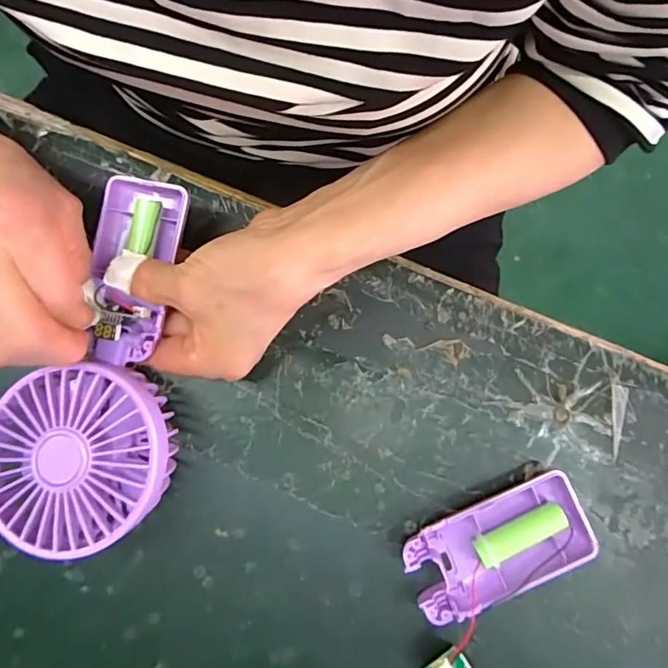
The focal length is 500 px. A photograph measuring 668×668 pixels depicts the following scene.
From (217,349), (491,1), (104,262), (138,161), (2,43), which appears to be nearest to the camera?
(491,1)

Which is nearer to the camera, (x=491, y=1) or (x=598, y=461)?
(x=491, y=1)

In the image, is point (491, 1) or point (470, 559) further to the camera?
point (470, 559)

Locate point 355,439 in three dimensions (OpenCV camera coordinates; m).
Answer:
(0.012, 0.056, 0.285)

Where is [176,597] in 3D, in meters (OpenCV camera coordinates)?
(-0.082, 0.134, 0.279)

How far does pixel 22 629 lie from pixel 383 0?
343mm

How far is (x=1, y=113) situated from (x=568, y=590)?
1.405ft

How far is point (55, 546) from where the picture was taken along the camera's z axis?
0.788 feet

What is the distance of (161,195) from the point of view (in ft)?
0.856

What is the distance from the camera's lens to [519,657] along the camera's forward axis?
27.9 cm

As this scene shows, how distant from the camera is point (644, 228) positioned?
1028 millimetres

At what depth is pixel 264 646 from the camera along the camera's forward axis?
0.280m

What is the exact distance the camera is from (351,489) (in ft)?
0.925

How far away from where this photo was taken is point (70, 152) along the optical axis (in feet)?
0.977

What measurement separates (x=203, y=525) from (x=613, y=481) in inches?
8.76

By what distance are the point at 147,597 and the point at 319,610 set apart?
0.294 feet

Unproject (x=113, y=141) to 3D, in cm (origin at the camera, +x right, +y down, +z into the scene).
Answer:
(-13.7, -12.1, 29.8)

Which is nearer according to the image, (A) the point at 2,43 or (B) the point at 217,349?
(B) the point at 217,349

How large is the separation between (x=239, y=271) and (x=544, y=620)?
0.240m

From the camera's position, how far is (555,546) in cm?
27.0

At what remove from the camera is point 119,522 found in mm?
240

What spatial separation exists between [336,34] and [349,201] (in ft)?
0.234

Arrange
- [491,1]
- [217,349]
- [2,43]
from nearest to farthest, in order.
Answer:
1. [491,1]
2. [217,349]
3. [2,43]
